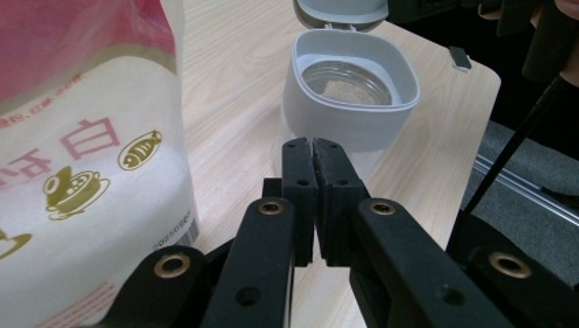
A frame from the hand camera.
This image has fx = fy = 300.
The scene depth at the surface at (448,161) is 28.5 centimetres.
Given the surface at (540,216) and the surface at (245,138), the farther one from the lens is the surface at (540,216).
The distance separating the surface at (448,161) and the surface at (30,138) is roughly 30.4 centimetres.
Between the surface at (357,115) and the surface at (540,216), the distance is 124.9 centimetres.
In camera coordinates, the surface at (516,207) has a depth of 105.0 centimetres.
